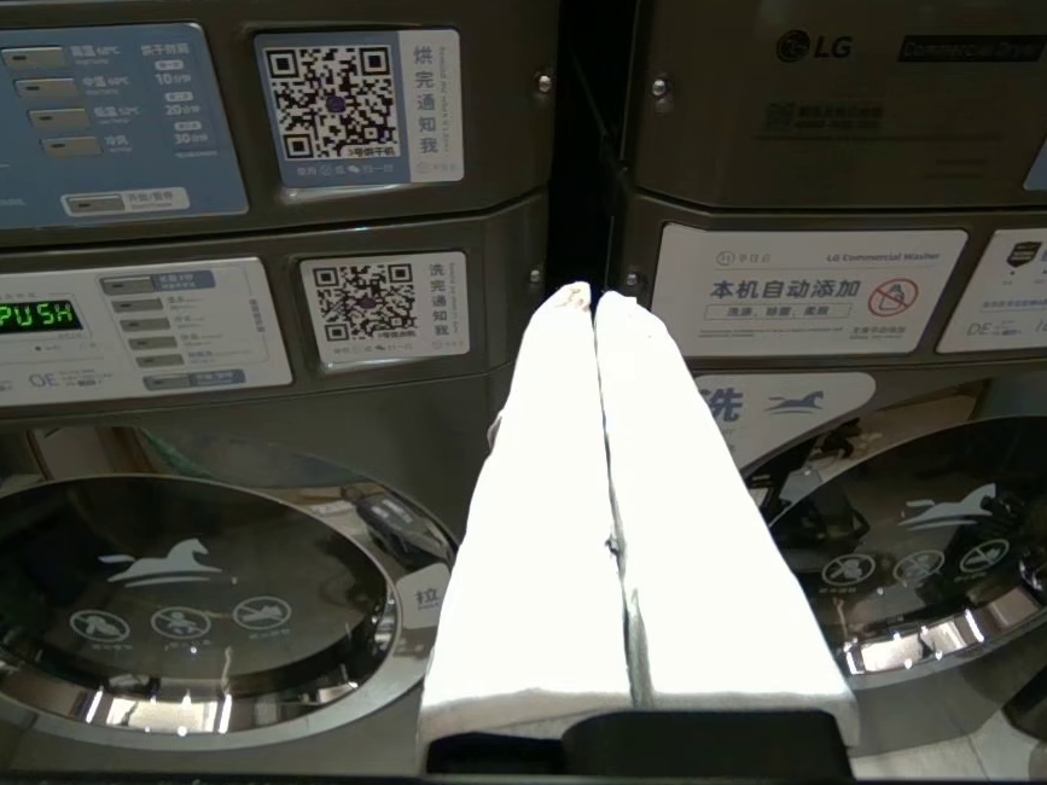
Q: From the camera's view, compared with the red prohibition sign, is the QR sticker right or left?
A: Left.
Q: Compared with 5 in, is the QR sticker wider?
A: No.
